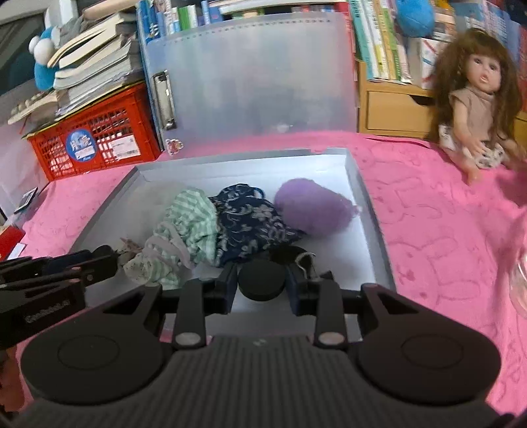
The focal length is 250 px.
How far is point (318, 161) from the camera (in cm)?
29.6
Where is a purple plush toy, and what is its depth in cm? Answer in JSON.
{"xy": [308, 207], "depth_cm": 20.3}
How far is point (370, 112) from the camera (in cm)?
36.4
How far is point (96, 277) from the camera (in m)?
0.156
